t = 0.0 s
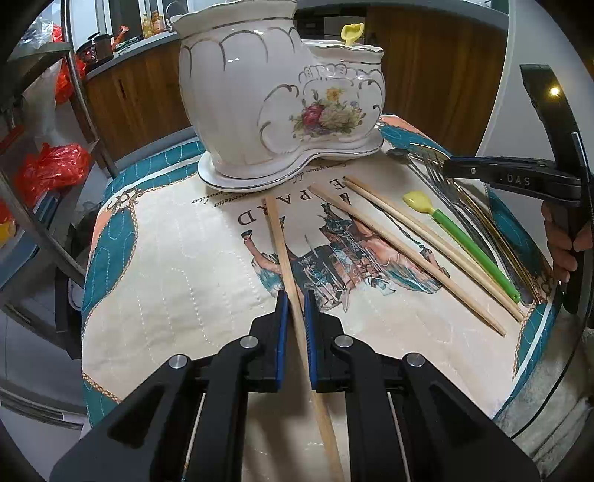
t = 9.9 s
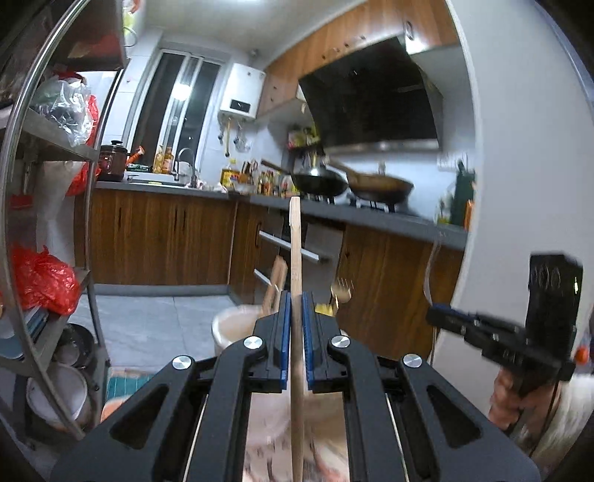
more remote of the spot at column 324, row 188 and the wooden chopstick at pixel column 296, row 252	The spot at column 324, row 188.
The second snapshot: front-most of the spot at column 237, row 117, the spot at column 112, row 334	The spot at column 112, row 334.
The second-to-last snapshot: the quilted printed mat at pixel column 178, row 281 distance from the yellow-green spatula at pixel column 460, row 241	0.212m.
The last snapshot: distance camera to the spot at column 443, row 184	0.925m.
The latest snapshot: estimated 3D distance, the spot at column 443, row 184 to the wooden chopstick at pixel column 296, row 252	1.108m.
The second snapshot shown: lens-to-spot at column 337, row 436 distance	0.210m.
